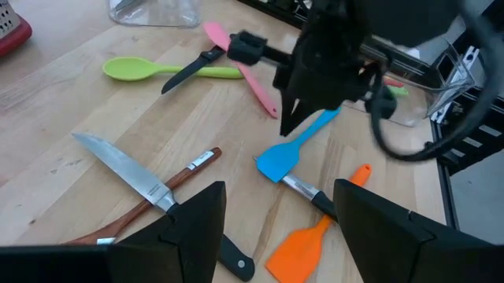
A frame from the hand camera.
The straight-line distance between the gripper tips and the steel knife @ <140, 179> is 7 inches.
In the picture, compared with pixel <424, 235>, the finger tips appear higher.
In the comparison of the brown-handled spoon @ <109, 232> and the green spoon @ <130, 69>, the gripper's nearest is the brown-handled spoon.
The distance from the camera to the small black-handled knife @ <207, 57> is 15 inches.
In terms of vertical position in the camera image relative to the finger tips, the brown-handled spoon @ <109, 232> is further down.
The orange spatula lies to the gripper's right.
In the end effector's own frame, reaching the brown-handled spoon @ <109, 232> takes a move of 5 inches left, 4 inches down and 3 inches forward.
